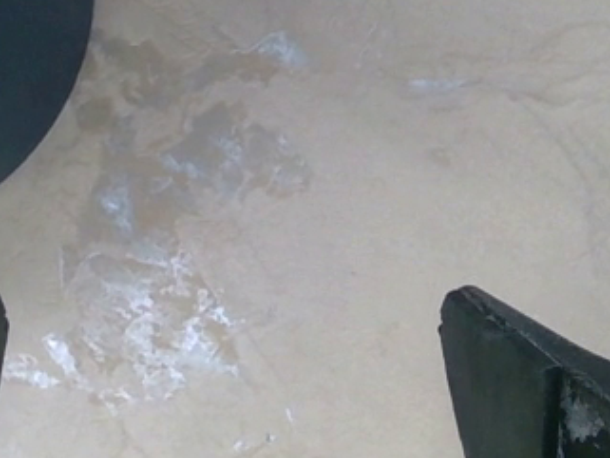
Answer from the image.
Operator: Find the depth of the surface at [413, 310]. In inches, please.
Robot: 13.7 inches
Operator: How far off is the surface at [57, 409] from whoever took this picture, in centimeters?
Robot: 36.5 centimeters
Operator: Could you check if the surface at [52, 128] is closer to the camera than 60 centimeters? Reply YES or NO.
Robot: YES
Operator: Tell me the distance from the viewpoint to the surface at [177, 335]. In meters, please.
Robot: 0.361 meters
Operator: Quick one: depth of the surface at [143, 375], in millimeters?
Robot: 361 millimeters
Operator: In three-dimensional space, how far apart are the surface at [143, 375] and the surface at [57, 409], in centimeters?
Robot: 4.4 centimeters
